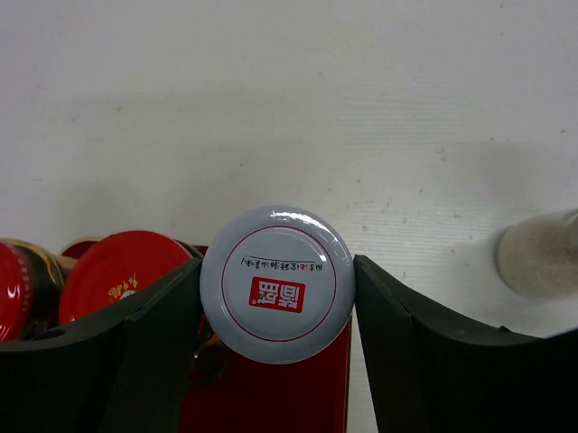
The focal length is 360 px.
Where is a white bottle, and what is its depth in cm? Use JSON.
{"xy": [536, 259], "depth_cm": 23.6}
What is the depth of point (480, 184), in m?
0.298
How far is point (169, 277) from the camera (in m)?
0.118
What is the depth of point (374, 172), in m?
0.306
